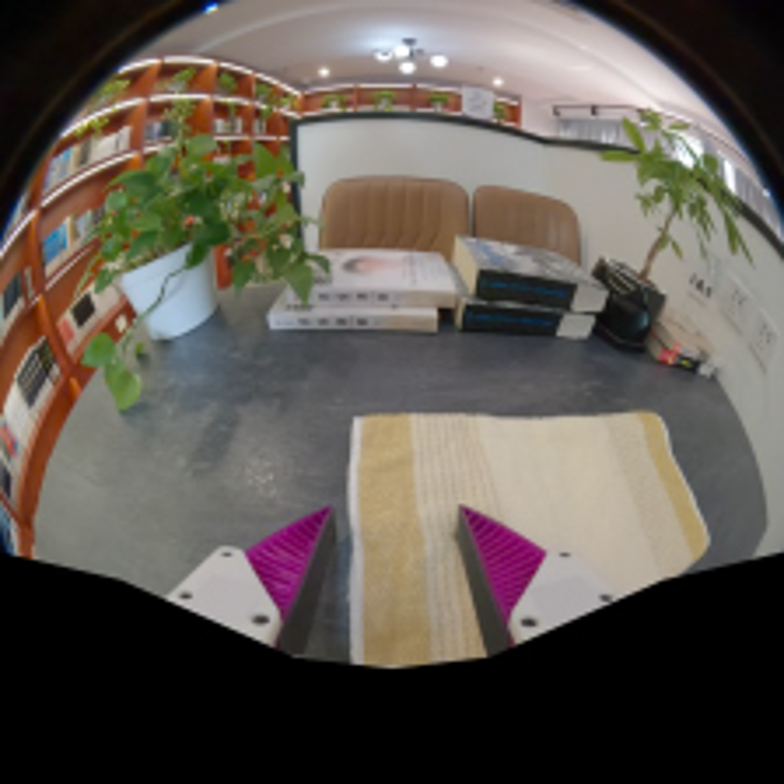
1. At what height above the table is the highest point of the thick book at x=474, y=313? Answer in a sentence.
It reaches 3.9 cm.
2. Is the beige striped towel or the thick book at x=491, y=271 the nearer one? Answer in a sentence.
The beige striped towel is nearer.
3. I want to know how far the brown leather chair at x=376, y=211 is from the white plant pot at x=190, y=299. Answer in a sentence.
I get 57.7 cm.
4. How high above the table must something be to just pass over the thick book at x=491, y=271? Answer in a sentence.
It reaches 8.6 cm.
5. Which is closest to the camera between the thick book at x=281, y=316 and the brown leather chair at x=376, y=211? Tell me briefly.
The thick book, I think.
